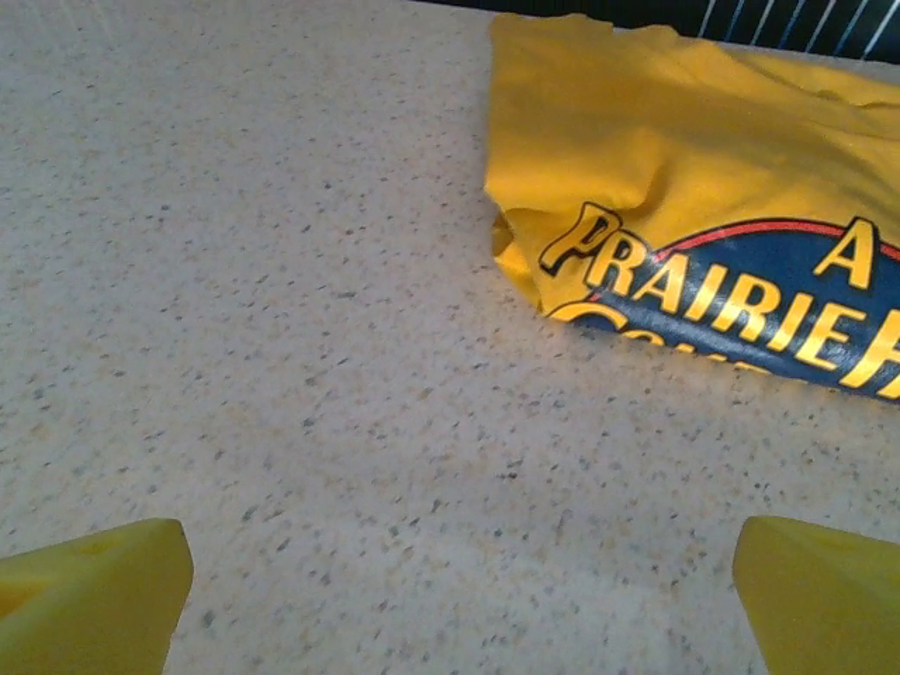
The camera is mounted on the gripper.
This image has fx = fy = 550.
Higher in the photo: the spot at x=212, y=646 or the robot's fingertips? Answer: The robot's fingertips.
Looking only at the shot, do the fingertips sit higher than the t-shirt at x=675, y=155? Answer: No.
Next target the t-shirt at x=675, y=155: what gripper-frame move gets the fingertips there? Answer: 7.9 cm to the right, 4.6 cm up, 14.0 cm forward.
